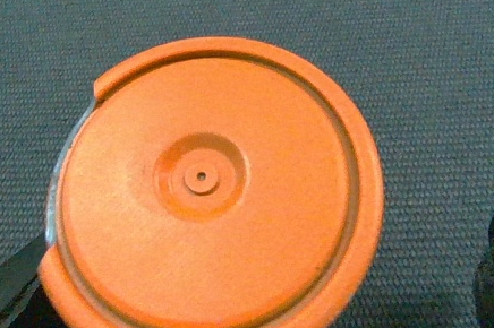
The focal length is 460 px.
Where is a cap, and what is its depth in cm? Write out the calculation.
Pixel: (210, 199)
Opposite edges: (49, 198), (382, 207)
Size in pixels = √((382 - 49)² + (207 - 198)²) = 333 px
Physical size ≈ 5.3 cm
Distance from the camera = focal length × physical size / size in pixels = 460 × 5.3 / 333 = 7.3 cm
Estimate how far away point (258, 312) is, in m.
0.061
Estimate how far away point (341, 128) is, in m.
0.072
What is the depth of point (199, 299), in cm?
6.3
